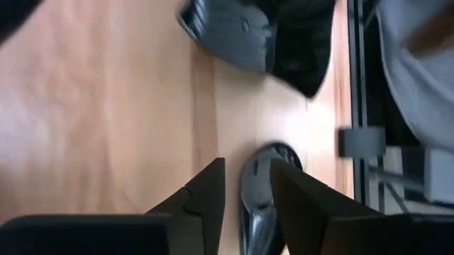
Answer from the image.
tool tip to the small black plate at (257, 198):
4.8 centimetres
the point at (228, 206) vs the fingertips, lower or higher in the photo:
lower
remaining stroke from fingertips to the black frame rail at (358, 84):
10.8 centimetres
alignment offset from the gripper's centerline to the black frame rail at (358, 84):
10.5 centimetres right, then 2.4 centimetres up
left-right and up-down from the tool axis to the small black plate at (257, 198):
0.9 centimetres right, then 3.7 centimetres down
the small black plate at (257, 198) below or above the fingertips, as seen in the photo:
below
